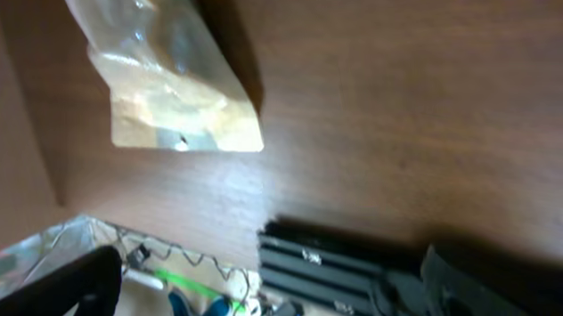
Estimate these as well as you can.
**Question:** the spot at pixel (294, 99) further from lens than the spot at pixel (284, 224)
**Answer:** No

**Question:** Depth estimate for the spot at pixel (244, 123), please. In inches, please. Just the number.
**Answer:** 9

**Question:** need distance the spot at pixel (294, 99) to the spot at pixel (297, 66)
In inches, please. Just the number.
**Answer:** 1

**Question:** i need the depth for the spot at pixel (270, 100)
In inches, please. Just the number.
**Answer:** 9

